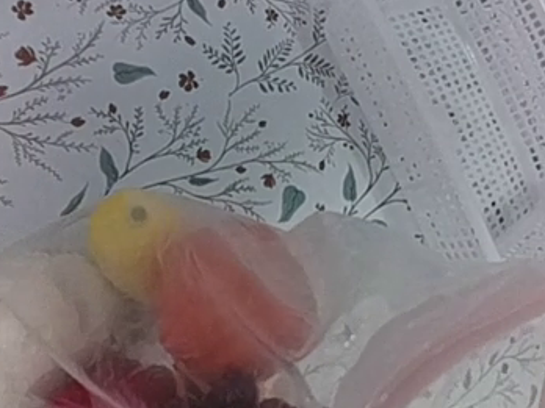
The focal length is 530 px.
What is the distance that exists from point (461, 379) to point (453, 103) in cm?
28.1

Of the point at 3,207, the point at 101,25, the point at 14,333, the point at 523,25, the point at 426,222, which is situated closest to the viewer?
the point at 14,333

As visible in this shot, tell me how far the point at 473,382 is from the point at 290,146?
11.16 inches

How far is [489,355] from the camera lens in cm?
48.2

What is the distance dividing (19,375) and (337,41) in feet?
1.166

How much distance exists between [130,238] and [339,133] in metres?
0.256

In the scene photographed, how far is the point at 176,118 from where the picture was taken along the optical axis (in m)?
0.395

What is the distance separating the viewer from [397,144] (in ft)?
1.430

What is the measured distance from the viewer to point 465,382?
1.522 feet

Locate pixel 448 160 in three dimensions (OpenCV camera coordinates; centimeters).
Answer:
(12.6, -3.2, 36.7)

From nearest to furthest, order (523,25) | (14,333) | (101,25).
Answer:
(14,333), (101,25), (523,25)

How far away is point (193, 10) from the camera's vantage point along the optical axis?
421 mm

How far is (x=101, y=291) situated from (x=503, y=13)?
1.655 feet

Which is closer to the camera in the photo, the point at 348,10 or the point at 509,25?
the point at 348,10

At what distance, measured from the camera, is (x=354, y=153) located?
1.517 ft

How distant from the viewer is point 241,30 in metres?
0.438

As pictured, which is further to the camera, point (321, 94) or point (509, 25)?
point (509, 25)

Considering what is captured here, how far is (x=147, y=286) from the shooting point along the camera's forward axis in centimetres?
24.9

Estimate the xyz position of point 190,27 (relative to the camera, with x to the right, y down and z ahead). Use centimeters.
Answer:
(-6.8, -14.3, 41.6)

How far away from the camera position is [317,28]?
0.474 m

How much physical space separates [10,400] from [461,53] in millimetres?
542

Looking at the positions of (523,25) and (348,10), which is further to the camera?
(523,25)

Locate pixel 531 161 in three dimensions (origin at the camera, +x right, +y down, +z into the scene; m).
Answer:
(0.297, -0.050, 0.562)
